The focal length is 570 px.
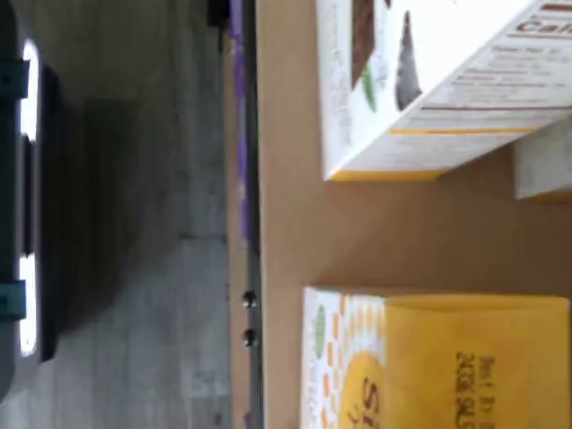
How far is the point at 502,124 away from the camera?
167mm

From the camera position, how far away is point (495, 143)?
192 mm

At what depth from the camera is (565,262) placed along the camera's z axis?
270mm

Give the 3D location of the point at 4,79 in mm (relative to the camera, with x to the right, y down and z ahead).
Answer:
(-297, -142, 609)

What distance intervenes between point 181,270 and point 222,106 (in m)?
0.294

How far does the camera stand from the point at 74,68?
97.7cm

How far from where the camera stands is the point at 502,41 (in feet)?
0.352

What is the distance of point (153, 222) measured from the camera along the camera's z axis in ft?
3.165

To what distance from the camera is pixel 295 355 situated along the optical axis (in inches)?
9.92

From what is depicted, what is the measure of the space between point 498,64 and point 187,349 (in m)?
0.892

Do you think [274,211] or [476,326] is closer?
[476,326]

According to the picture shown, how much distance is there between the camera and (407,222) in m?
0.263

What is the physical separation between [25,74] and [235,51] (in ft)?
0.844

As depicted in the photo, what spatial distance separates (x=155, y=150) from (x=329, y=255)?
77.1 cm

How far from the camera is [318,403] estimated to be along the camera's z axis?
192 mm

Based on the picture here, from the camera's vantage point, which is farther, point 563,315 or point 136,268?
point 136,268

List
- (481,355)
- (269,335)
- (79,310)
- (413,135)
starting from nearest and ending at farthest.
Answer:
(481,355) < (413,135) < (269,335) < (79,310)

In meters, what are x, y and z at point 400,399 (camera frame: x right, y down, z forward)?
(0.024, 0.039, 0.121)

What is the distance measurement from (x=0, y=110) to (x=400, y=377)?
2.050 feet

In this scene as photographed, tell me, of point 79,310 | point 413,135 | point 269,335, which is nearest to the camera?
point 413,135

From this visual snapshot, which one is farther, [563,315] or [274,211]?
[274,211]

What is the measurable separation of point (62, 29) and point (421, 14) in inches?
38.60

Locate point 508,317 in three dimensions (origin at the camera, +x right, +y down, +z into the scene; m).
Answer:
(0.049, 0.023, 0.125)
